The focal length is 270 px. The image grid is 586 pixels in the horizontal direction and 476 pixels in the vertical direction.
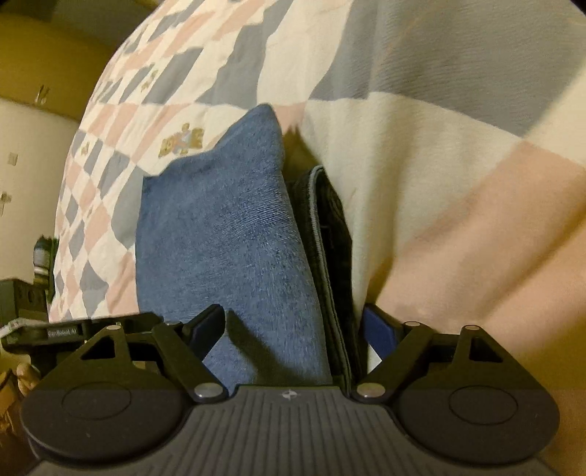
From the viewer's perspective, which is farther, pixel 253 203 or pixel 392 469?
pixel 253 203

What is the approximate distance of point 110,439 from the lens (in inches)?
1.30

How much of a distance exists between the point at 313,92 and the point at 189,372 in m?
0.164

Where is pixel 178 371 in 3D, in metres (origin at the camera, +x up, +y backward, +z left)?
(-0.032, -0.062, 0.028)

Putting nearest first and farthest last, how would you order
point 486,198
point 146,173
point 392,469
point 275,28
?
1. point 392,469
2. point 486,198
3. point 275,28
4. point 146,173

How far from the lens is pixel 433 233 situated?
10.7 centimetres

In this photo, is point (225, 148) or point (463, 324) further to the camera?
point (225, 148)

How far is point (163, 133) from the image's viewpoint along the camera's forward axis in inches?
14.18

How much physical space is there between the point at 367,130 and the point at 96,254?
1.855 ft

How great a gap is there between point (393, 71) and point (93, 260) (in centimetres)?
61.3

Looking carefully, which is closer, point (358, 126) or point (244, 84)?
point (358, 126)

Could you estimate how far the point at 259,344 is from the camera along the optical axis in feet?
0.448

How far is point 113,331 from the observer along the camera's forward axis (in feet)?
0.245

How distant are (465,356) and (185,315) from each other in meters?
0.180

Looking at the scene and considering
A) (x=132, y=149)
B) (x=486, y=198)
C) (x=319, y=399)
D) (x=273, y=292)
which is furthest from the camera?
(x=132, y=149)

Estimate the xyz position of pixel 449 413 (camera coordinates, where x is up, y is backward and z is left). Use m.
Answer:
(-0.036, -0.043, -0.035)

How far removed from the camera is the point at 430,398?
0.049 m

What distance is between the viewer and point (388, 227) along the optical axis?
0.120 meters

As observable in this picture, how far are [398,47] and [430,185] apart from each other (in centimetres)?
6.5

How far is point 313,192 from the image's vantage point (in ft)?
0.442

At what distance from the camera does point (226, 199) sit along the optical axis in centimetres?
15.5

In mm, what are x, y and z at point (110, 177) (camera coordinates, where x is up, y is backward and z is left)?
(157, -508, 397)
